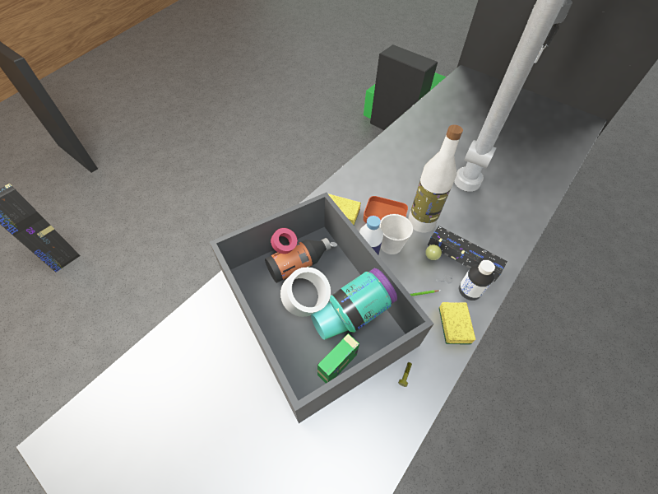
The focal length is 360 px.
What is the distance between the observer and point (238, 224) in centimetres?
209.4

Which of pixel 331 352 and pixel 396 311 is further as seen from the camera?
pixel 396 311

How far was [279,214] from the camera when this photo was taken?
2.727 ft

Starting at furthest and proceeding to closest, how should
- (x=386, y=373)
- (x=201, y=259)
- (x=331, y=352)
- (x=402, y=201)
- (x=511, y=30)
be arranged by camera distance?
(x=201, y=259)
(x=511, y=30)
(x=402, y=201)
(x=386, y=373)
(x=331, y=352)

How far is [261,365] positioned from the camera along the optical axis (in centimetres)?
74.7

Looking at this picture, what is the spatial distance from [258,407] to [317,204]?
467 mm

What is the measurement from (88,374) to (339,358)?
1.456 m

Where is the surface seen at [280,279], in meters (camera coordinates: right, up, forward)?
(-0.114, -0.076, 0.828)

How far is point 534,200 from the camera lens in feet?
3.411

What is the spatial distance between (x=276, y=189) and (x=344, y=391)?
68.30 inches

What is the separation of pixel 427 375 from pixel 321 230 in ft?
1.447

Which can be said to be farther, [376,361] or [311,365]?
[311,365]

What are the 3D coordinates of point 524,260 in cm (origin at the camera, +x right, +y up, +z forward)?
(50.2, -3.5, 91.6)

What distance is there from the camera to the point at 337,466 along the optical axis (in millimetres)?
646

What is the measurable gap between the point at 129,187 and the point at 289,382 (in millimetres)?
2033

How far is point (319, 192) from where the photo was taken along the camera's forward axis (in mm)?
1040

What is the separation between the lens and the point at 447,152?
770 millimetres

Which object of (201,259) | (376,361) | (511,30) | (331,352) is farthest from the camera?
(201,259)

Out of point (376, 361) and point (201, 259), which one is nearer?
point (376, 361)

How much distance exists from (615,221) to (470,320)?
2017 mm

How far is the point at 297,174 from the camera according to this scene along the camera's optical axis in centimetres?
234.5

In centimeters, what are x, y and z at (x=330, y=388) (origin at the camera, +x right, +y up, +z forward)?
(0.2, -24.1, 60.9)

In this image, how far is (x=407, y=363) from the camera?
747 millimetres
